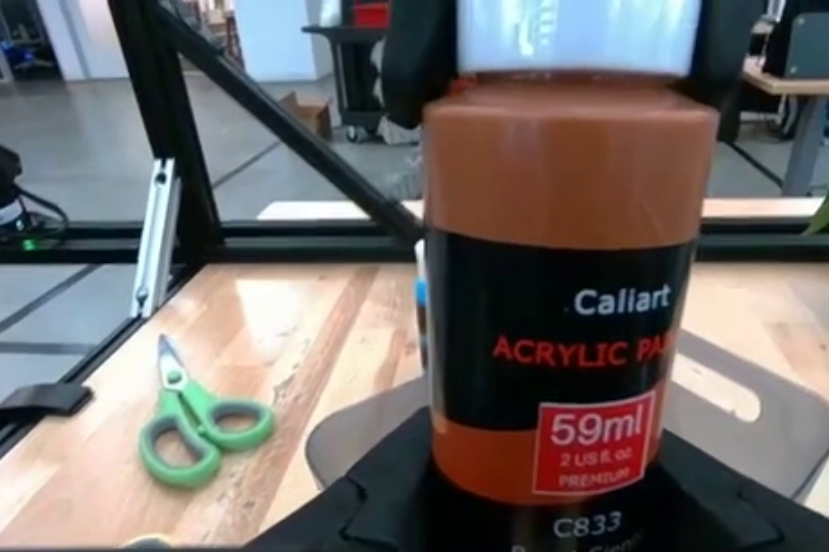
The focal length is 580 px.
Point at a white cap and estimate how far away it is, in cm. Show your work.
Location: (519, 35)
Opposite edges: (458, 37), (694, 37)
Size in the image = 694 - 458 = 236 px
True size ≈ 2.5 cm
Distance = focal length · true size / size in the image = 580 · 2.5 / 236 = 6.1 cm
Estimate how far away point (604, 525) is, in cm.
7.5
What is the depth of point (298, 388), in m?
0.411
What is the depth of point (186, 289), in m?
0.553
